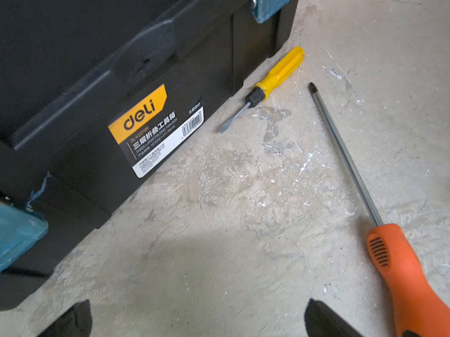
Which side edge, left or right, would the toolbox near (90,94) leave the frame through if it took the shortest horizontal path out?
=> left
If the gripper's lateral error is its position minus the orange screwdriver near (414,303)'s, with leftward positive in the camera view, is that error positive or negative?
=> positive
